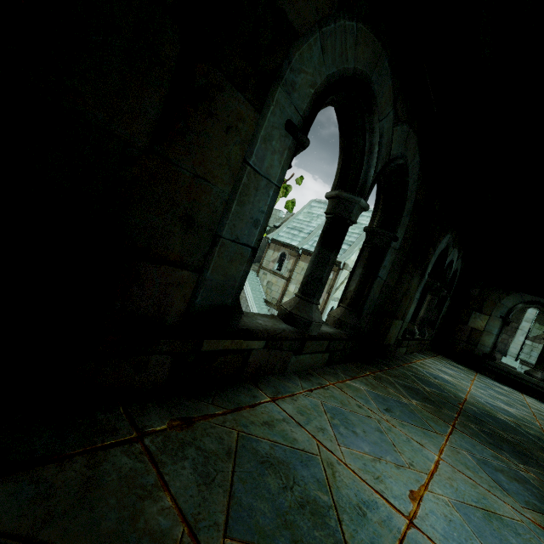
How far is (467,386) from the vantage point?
4668mm

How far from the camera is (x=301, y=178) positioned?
2270 mm

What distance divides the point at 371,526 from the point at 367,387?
1690 millimetres

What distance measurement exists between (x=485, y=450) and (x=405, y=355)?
314cm

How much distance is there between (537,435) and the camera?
3.32 meters

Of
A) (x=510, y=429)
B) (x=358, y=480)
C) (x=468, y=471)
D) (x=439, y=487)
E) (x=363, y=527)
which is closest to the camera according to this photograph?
(x=363, y=527)

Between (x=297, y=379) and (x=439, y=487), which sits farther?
(x=297, y=379)

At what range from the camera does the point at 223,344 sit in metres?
1.63

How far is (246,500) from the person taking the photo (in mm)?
995

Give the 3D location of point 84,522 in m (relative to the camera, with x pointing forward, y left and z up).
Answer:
(0.75, 0.51, -0.69)

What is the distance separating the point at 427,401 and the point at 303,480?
243cm

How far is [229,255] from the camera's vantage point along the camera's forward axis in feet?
4.69

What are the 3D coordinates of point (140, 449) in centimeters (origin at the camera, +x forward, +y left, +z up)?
(103, 50, -67)

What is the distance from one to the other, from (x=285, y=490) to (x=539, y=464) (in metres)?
2.80

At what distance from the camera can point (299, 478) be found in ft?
3.92

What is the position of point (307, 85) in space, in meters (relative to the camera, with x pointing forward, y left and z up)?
(1.44, -0.19, 0.99)

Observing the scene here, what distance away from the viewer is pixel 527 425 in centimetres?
362

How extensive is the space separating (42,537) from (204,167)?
1.26 m

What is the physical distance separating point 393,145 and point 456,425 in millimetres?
2648

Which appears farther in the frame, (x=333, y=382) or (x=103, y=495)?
(x=333, y=382)

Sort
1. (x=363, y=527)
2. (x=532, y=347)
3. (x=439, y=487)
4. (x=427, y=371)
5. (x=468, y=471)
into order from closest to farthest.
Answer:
(x=363, y=527), (x=439, y=487), (x=468, y=471), (x=427, y=371), (x=532, y=347)

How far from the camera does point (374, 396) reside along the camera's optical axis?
2.51m

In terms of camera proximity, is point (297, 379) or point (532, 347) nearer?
point (297, 379)
